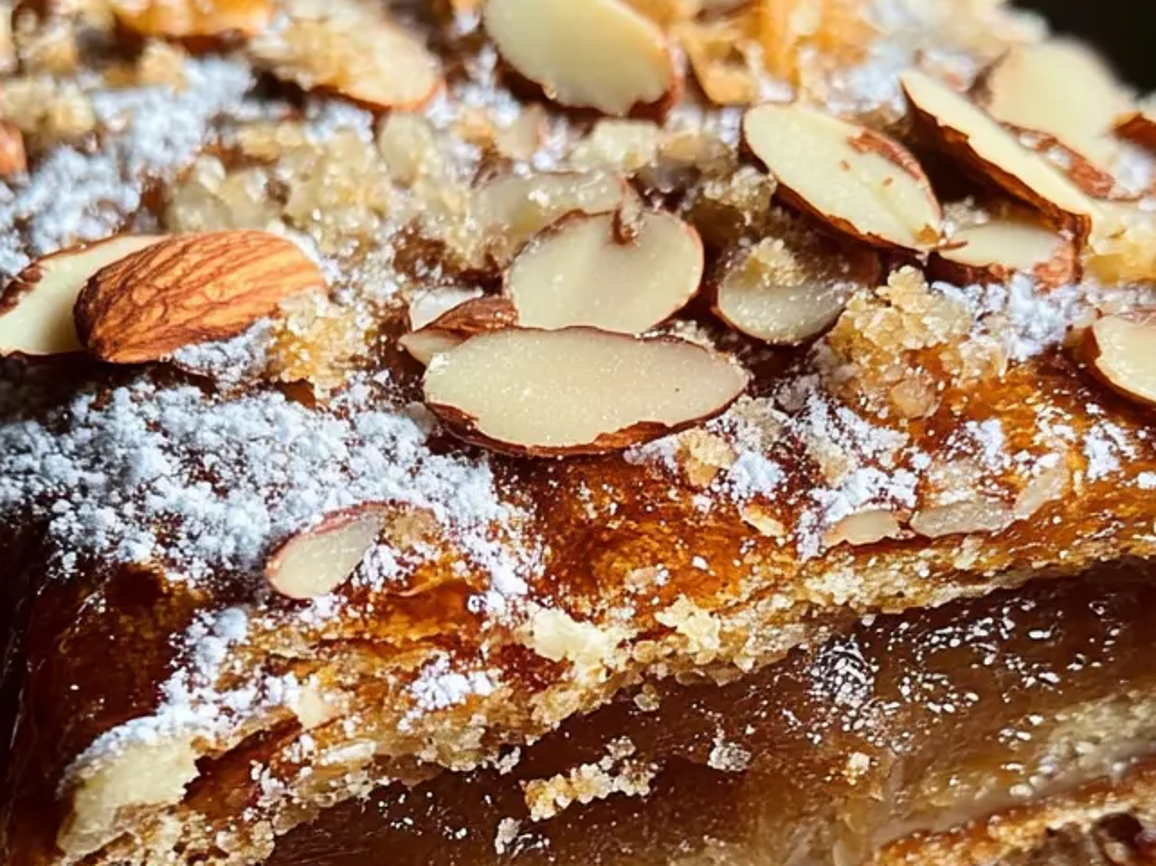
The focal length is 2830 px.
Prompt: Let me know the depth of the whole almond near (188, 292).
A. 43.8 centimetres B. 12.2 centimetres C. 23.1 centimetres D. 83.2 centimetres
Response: C

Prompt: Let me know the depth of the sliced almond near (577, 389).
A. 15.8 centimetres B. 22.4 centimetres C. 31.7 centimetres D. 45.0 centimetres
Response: B

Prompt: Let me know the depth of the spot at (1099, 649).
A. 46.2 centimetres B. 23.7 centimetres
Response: B

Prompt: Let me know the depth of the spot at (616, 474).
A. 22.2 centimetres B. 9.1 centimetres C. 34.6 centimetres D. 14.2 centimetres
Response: A

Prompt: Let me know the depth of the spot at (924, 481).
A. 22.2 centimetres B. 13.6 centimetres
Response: A

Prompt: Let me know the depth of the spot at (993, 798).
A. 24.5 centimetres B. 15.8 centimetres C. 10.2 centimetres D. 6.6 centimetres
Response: A

